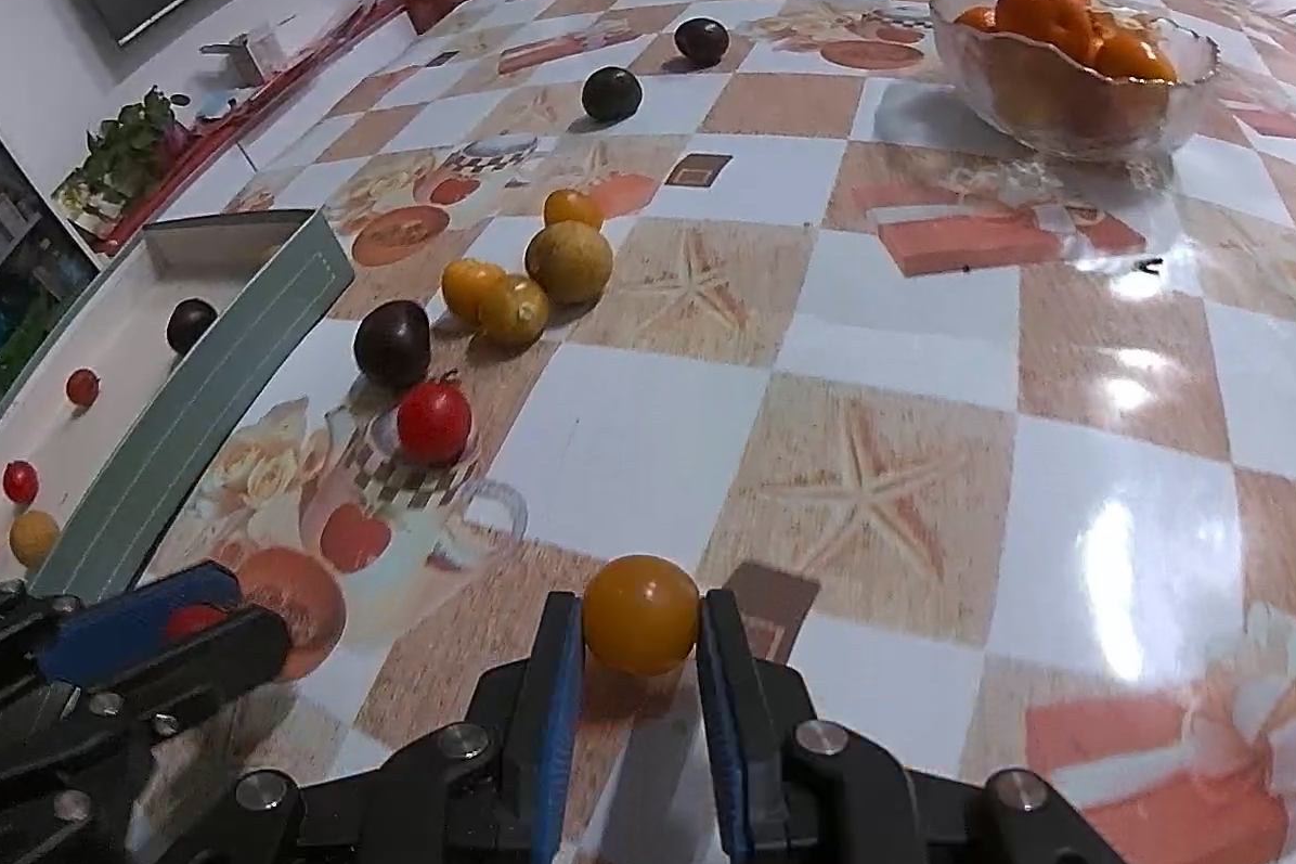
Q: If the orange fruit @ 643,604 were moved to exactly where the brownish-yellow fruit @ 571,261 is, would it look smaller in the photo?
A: yes
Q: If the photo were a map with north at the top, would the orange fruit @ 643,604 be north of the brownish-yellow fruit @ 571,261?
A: no
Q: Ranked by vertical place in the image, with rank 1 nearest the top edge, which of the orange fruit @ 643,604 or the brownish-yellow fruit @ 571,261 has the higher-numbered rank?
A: the orange fruit
